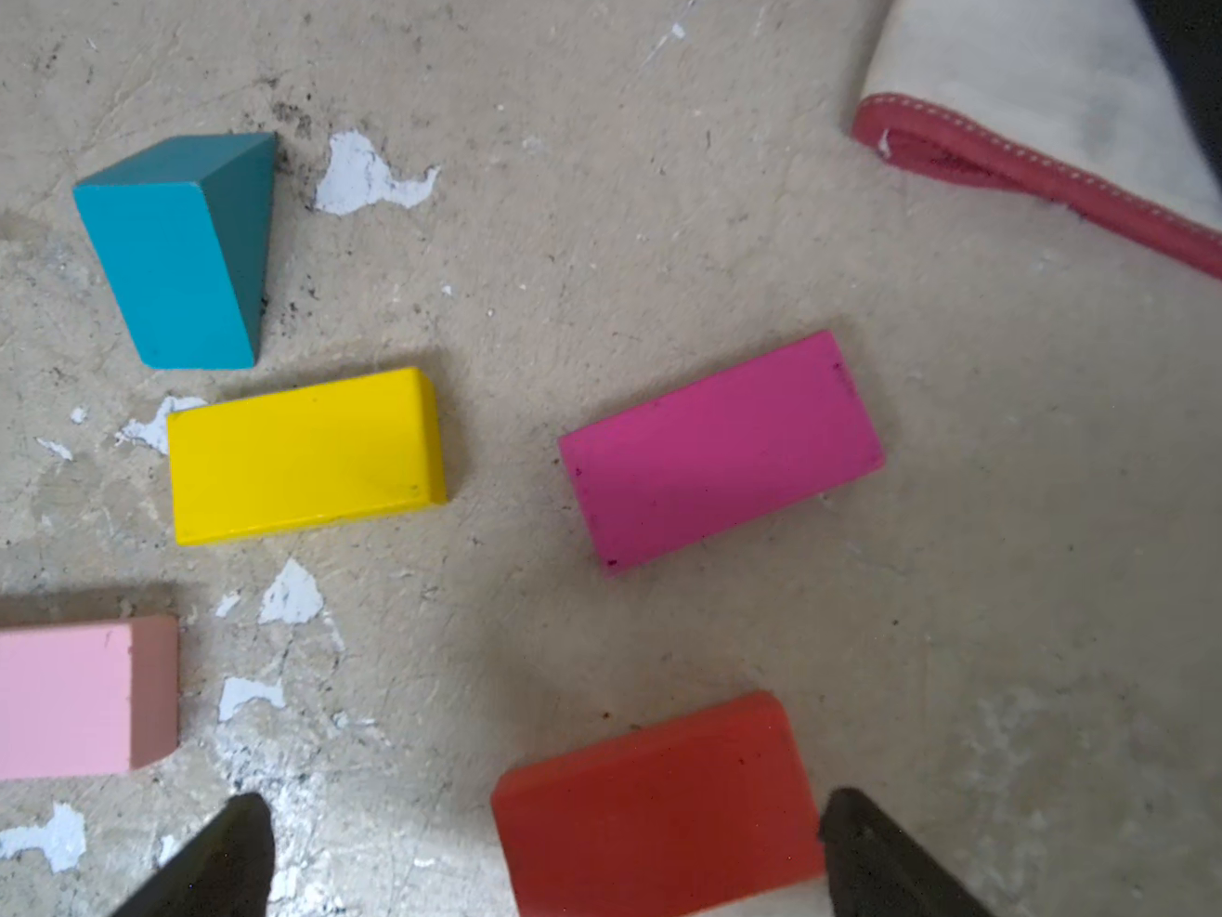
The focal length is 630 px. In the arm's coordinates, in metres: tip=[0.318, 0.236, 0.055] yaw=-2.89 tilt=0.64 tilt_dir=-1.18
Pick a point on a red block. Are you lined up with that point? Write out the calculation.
Red block: at (657, 821)
Spot straight below the gripper: (552, 773)
Gap right in the image: about 0.021 m
Gap up in the image: about -0.007 m
Image right, in the arm's axes = (cos(yaw), sin(yaw)) = (cos(-2.89), sin(-2.89)) = (-0.969, -0.249)
Image up, in the arm's axes = (-sin(yaw), cos(yaw)) = (0.249, -0.969)
Move = gap right * image right + gap up * image up = 0.021 * (-0.969, -0.249) + (-0.007) * (0.249, -0.969) = (-0.022, 0.002) m
Goal = tip + move = (0.318, 0.236) + (-0.022, 0.002) = (0.296, 0.238) m
Distance to move = sqrt((-0.022)^2 + 0.002^2) = 0.022 m
Lined up (within 0.02 m)? 0.022 >= 0.02, so no
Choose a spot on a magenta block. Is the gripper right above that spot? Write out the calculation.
Magenta block: at (720, 450)
Spot straight below the gripper: (552, 773)
Gap right in the image: about 0.035 m
Gap up in the image: about 0.059 m
Image right, in the arm's axes = (cos(yaw), sin(yaw)) = (cos(-2.89), sin(-2.89)) = (-0.969, -0.249)
Image up, in the arm's axes = (-sin(yaw), cos(yaw)) = (0.249, -0.969)
Move = gap right * image right + gap up * image up = 0.035 * (-0.969, -0.249) + 0.059 * (0.249, -0.969) = (-0.019, -0.066) m
Goal = tip + move = (0.318, 0.236) + (-0.019, -0.066) = (0.299, 0.170) m
Distance to move = sqrt((-0.019)^2 + (-0.066)^2) = 0.069 m
Lined up (within 0.02 m)? 0.069 >= 0.02, so no
